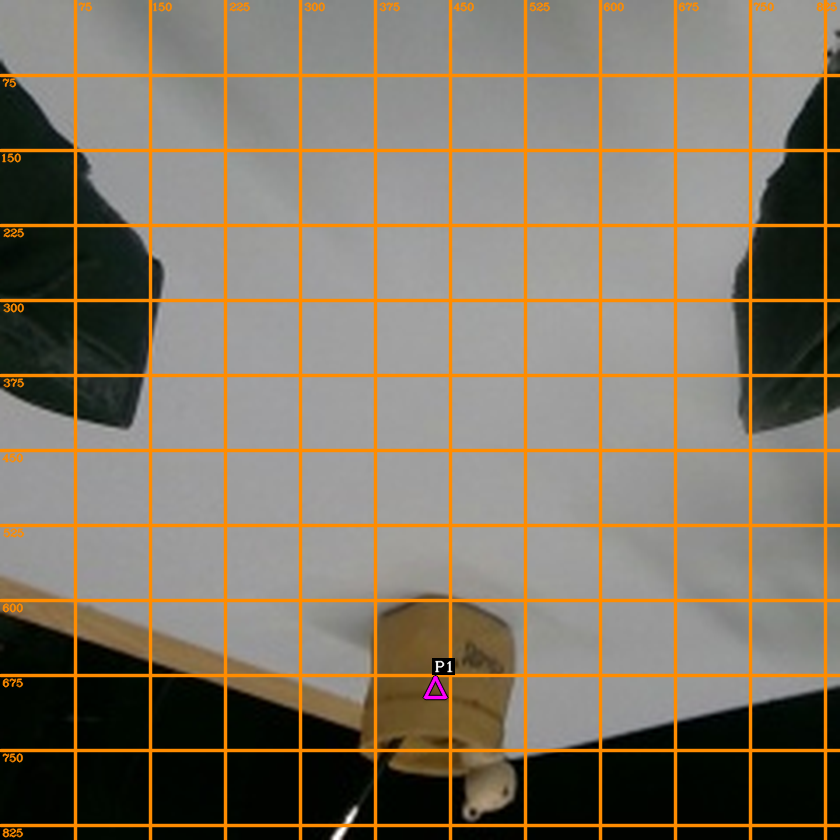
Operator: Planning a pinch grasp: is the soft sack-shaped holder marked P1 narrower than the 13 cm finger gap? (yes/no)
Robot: Yes
